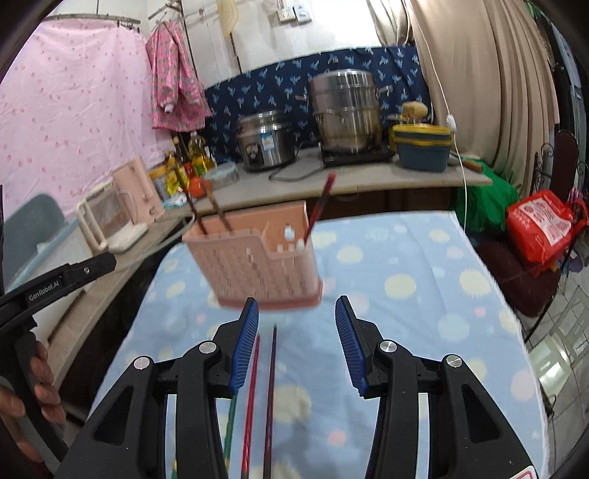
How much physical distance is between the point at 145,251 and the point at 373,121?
2.854 ft

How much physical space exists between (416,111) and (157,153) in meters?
1.284

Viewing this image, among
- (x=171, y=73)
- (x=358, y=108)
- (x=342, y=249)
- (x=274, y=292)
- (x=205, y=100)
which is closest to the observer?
(x=274, y=292)

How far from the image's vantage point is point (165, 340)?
1.110ft

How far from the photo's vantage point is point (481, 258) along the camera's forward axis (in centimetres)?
70.6

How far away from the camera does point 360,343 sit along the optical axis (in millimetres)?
78

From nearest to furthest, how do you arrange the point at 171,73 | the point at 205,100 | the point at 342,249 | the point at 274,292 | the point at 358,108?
the point at 274,292, the point at 342,249, the point at 358,108, the point at 171,73, the point at 205,100

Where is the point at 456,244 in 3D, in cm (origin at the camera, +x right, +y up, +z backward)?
(32.4, 0.8, -37.9)

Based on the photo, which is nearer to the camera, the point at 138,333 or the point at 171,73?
the point at 138,333

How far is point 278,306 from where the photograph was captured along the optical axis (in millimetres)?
353

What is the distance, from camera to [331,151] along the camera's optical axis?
32.99 inches

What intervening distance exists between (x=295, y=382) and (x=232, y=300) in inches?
7.10

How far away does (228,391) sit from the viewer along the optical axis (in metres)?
0.063

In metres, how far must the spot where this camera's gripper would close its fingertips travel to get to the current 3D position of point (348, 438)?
0.178

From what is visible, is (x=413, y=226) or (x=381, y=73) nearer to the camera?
(x=413, y=226)

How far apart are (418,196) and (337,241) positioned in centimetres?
47.9

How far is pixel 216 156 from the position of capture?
1.280 meters

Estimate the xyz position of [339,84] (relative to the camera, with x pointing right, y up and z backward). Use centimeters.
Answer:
(14.9, 56.4, -63.2)

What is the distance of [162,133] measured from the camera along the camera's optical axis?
38.71 inches

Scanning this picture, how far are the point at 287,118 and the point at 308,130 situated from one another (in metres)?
0.131

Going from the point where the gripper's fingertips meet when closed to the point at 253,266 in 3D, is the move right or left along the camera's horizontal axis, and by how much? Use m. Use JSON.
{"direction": "left", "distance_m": 0.060}

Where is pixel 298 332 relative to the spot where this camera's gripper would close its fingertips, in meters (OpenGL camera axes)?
(0.002, -0.084, -0.181)

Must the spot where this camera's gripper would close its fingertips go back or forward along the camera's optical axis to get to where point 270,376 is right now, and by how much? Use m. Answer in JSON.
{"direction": "forward", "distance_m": 0.130}

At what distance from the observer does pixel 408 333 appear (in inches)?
10.34

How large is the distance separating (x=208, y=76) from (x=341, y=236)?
4.243 ft

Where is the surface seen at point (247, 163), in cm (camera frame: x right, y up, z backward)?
(-21.5, 37.7, -95.2)

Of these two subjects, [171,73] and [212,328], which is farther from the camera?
[171,73]
